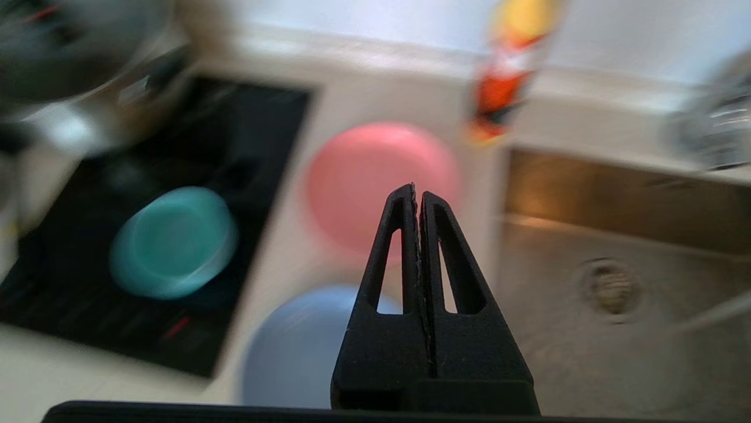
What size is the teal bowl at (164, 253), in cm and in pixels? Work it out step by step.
Physical size ~ 16.2 cm
Edge pixels: (120, 286), (226, 207)
Apparent size = sqrt((226 - 120)**2 + (286 - 207)**2) = 132 px
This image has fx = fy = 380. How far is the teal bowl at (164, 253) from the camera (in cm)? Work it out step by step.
Distance = focal length * physical size / apparent size = 380 * 16.2 / 132 = 46.6 cm
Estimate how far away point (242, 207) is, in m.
0.516
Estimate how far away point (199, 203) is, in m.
0.503
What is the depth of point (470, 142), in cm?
54.5
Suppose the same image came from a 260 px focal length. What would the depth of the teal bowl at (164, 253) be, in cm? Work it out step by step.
Distance = focal length * physical size / apparent size = 260 * 16.2 / 132 = 31.9 cm
